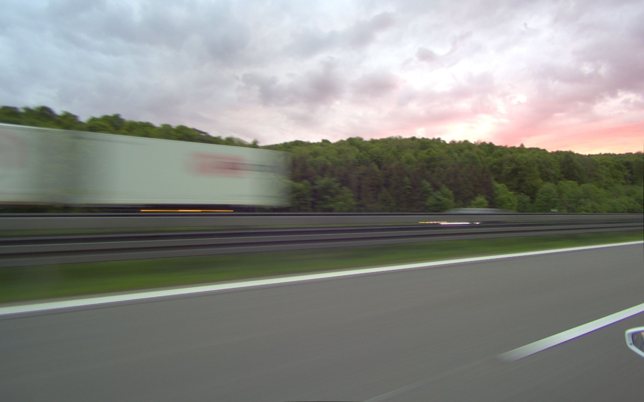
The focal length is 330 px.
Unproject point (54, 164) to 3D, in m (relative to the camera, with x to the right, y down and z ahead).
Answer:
(-9.64, -1.32, 11.80)

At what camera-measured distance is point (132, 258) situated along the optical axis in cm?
571

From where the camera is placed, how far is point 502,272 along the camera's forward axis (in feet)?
24.2

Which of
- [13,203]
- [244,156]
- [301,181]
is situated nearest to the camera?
[13,203]

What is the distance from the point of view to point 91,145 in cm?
1235

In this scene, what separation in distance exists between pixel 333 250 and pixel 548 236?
10104mm

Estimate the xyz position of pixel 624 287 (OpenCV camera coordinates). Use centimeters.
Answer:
(575, 155, 633)

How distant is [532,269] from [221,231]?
7815mm

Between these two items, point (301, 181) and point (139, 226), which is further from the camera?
point (301, 181)

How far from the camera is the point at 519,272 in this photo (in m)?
7.59

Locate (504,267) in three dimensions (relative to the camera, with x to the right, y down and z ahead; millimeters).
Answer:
(4349, 1492, 7987)

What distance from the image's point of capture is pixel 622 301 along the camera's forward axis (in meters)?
5.32

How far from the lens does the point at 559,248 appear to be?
11.9 metres

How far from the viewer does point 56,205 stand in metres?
11.9

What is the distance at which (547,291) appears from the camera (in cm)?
588

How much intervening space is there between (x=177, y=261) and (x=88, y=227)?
160 cm

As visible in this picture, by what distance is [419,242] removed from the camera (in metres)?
9.26

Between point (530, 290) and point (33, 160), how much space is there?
597 inches

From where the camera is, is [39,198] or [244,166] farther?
[244,166]

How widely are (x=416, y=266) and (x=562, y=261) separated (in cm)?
445

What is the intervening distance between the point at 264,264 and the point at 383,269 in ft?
8.78

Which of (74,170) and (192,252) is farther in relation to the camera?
(74,170)

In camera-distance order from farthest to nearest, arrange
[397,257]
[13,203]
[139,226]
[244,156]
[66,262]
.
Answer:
[244,156] → [13,203] → [397,257] → [139,226] → [66,262]
